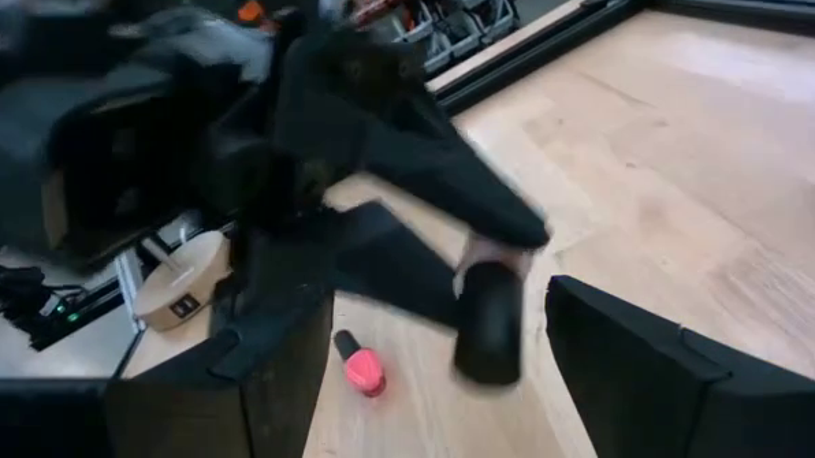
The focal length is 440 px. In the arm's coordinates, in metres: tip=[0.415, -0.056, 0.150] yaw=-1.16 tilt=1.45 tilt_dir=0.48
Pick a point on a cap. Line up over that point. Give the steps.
Cap: at (490, 324)
Spot straight below the gripper: (445, 305)
Gap right in the picture ≈ 0.010 m
Gap up in the picture ≈ -0.012 m
Picture right, in the arm's axes = (cos(yaw), sin(yaw)) = (cos(-1.16), sin(-1.16)) = (0.399, -0.917)
Picture up, in the arm's axes = (-sin(yaw), cos(yaw)) = (0.917, 0.399)
Move = gap right × picture right + gap up × picture up = 0.010 × (0.399, -0.917) + (-0.012) × (0.917, 0.399) = (-0.007, -0.014) m
Goal = tip + move = (0.415, -0.056) + (-0.007, -0.014) = (0.408, -0.070) m
Distance to move = √((-0.007)² + (-0.014)²) = 0.016 m
Lined up before moving (within 0.02 m)? 0.016 < 0.02, so yes
